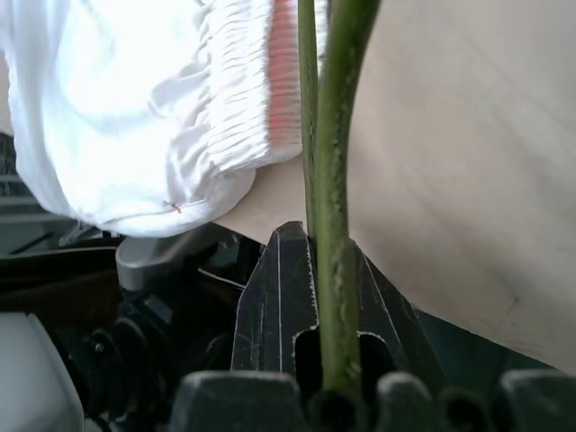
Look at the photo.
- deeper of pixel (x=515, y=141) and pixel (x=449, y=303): Pixel (x=449, y=303)
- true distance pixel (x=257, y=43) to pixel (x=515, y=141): 9.7 cm
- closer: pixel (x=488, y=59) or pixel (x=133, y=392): Pixel (x=488, y=59)
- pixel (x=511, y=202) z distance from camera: 12.0 cm
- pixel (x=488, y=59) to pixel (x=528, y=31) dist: 1.3 cm
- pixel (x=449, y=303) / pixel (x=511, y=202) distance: 4.5 cm
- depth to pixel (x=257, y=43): 13.3 cm
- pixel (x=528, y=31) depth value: 11.3 cm
